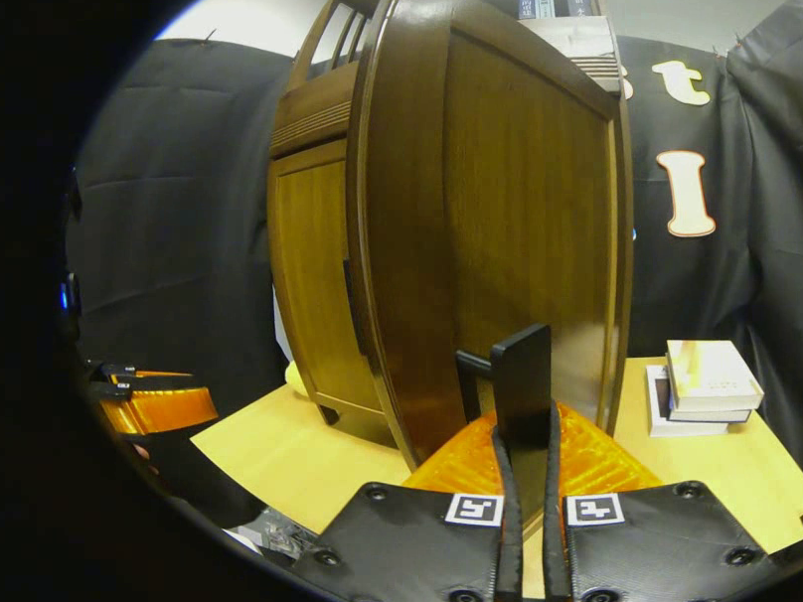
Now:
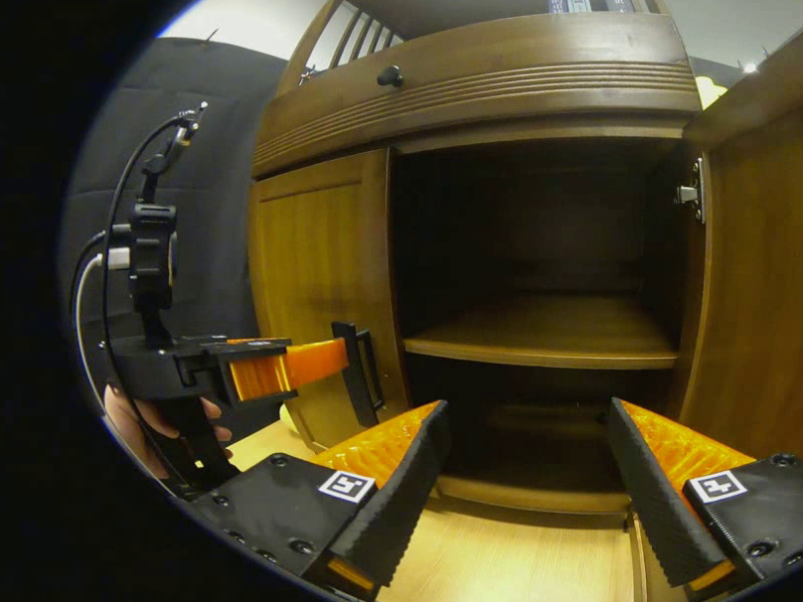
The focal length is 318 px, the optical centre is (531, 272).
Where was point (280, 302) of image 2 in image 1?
[297, 258]
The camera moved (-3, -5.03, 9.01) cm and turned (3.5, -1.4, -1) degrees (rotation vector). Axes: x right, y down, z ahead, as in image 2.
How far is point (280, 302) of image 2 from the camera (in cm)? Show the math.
In image 1: (297, 258)
Lens distortion: too large to triangulate
Depth ≈ 31.1 cm
